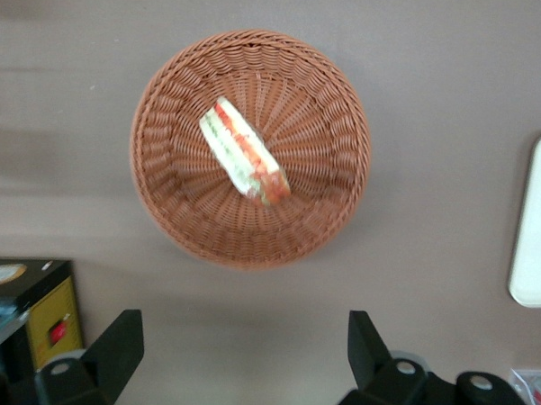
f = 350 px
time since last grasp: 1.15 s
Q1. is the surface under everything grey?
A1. yes, the surface is grey.

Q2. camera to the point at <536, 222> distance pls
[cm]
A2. About 49.5 cm.

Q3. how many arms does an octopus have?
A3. an octopus has eight arms.

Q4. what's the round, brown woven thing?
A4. a wicker basket

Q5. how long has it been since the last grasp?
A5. it's been 1.15 s since the last grasp.

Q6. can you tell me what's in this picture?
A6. a round brown wicker basket with a wrapped sandwich-like item in it sits on a grey surface, with black gripper fingers at the bottom, a black and yellow box at the left and a white object at the right edge.

